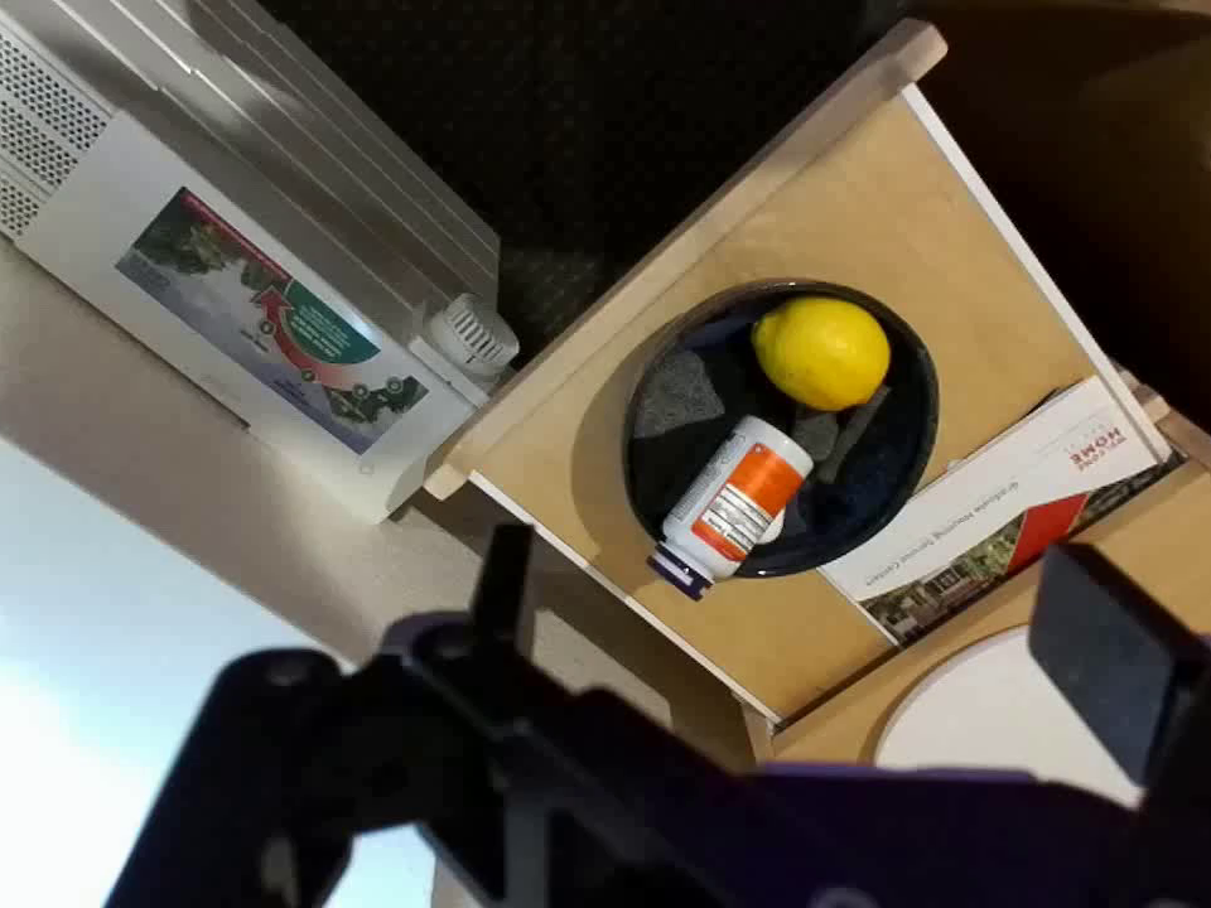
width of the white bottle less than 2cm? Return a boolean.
false
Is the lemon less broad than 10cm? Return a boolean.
true
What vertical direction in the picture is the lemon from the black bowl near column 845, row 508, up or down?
up
